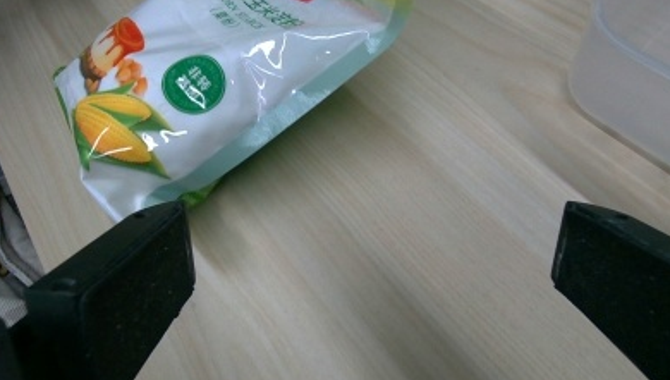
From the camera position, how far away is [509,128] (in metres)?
0.177

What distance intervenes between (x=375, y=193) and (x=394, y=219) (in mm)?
16

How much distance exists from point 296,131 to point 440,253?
9.7cm

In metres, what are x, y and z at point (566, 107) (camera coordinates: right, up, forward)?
(0.110, 0.039, 0.175)

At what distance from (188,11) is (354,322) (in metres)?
0.168

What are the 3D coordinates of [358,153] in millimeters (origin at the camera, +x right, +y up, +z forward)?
(12, 18, 189)

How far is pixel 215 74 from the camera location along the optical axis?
0.515ft

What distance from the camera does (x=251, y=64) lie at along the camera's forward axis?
0.158m

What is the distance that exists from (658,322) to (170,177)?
0.160 meters

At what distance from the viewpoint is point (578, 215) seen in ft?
0.272

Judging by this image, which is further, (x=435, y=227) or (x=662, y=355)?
(x=435, y=227)

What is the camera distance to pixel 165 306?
0.078 m

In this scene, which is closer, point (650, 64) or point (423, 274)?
point (650, 64)

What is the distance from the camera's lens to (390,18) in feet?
0.514

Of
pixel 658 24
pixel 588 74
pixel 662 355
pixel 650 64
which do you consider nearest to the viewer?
pixel 662 355

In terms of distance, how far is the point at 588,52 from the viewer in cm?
14.3

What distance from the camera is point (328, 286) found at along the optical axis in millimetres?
169

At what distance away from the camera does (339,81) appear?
0.160 meters

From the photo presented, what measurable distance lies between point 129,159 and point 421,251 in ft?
0.423

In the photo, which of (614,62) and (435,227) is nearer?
(614,62)

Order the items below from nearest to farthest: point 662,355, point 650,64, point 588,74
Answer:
point 662,355, point 650,64, point 588,74

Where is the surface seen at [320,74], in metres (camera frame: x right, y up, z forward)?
(-0.006, 0.048, 0.157)
